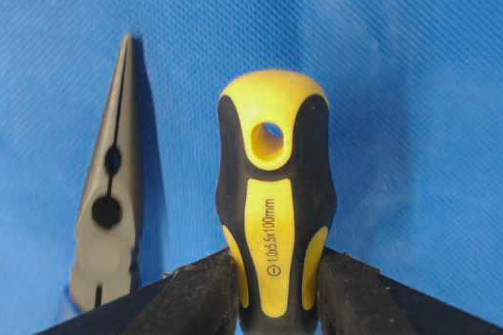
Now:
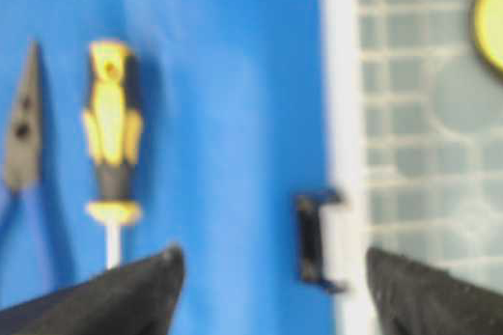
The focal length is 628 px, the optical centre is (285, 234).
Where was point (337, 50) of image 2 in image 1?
out of view
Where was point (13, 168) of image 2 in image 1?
[90, 274]
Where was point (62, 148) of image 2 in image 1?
[173, 233]
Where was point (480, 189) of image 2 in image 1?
out of view
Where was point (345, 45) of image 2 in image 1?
out of view
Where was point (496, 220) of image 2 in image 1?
out of view
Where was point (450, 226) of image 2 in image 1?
out of view
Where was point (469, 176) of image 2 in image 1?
out of view
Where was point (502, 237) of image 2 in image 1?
out of view
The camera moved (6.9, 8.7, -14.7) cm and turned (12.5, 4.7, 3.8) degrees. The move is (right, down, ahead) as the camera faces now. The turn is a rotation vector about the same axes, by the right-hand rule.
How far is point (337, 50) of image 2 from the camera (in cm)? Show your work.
Same point in image 1: out of view, so can't triangulate
Depth ≈ 33.1 cm
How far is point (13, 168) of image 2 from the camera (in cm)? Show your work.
Same point in image 1: (90, 274)
Lens distortion: small
Without the rotation = (90, 274) rotated by (-12.5, -4.7, -3.8) degrees = (30, 435)
Shift in y = 435 − 168 = 267 px
Pixels from centre = 435 − 234 = 201 px
Depth = (focal length × move down − pixels from centre × move ahead) / shift = (628 × 8.7 − 201 × (-14.7)) / 267 = (5463.6 − (-2954.7)) / 267 = 8418.3 / 267 = 31.5 cm
